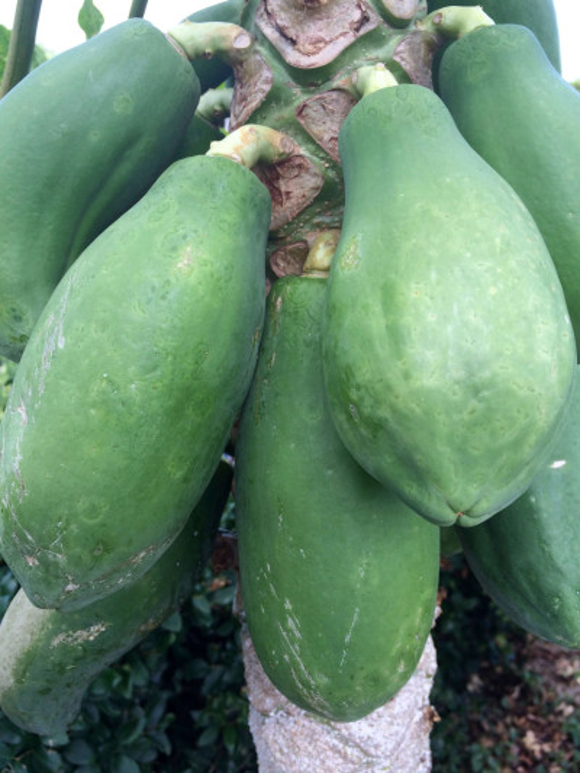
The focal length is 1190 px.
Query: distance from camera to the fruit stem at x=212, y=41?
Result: approx. 31.0 inches
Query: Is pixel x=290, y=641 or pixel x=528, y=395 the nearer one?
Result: pixel x=528, y=395
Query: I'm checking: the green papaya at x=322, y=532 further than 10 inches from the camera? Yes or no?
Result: yes
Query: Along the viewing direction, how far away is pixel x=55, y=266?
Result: approx. 28.9 inches
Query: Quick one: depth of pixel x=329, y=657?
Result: approx. 27.3 inches
